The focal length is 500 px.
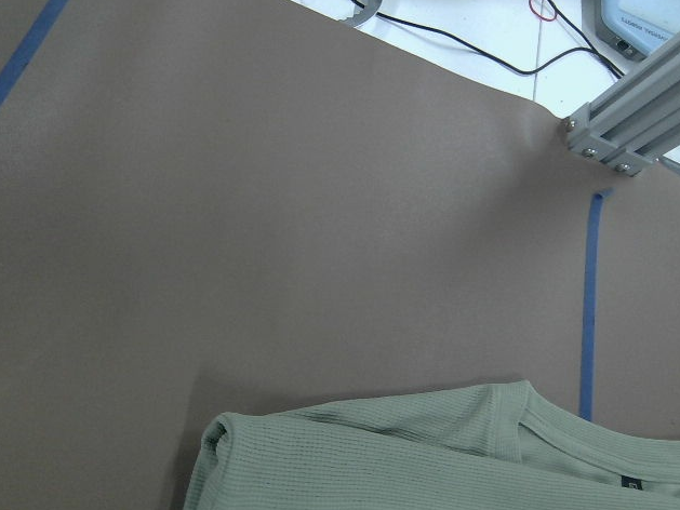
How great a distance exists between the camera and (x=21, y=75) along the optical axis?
286 millimetres

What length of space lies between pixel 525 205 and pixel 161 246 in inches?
10.00

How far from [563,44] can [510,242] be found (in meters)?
0.391

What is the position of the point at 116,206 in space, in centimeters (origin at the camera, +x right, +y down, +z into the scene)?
(-12.3, -2.7, 27.8)

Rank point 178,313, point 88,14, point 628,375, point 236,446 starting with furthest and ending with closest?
point 628,375 → point 88,14 → point 178,313 → point 236,446

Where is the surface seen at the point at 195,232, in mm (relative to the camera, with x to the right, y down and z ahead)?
(-82, -13, 287)

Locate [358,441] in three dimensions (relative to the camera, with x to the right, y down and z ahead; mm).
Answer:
(10, 101, 272)

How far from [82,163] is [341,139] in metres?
0.158

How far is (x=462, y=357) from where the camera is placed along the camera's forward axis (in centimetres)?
31.2

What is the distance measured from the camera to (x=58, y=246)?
0.261 metres

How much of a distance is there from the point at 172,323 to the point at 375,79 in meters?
0.223

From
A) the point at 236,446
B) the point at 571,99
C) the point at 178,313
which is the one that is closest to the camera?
the point at 236,446

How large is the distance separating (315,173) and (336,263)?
2.42 inches

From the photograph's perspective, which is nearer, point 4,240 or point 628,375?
point 4,240

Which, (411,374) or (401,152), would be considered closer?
(411,374)

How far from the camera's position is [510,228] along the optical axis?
1.175ft

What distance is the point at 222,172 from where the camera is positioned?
0.997 ft

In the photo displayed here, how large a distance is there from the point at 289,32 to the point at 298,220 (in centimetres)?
14.4

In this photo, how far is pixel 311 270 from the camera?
30.0cm

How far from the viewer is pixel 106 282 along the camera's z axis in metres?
0.263

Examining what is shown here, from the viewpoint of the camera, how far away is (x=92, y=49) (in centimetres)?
30.5

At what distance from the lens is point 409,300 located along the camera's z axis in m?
0.314
